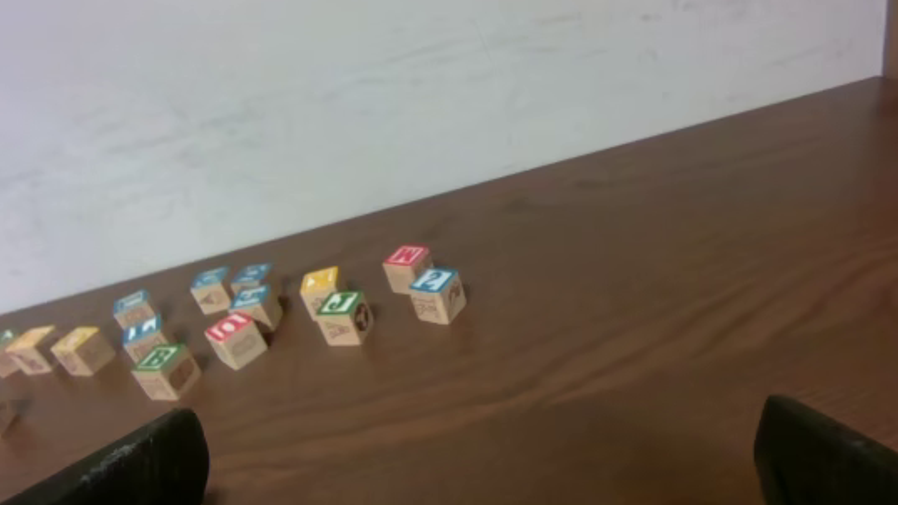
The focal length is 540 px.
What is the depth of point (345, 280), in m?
0.505
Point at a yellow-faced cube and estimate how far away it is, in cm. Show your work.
Location: (82, 350)
Opposite edges: (69, 332), (97, 370)
Span in the image = √((97 - 69)² + (370 - 332)²) = 47 px
Actual span ≈ 4.1 cm
Depth = focal length × actual span / span in the image = 540 × 4.1 / 47 = 47.1 cm
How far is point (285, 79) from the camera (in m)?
0.548
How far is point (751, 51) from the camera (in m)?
0.605
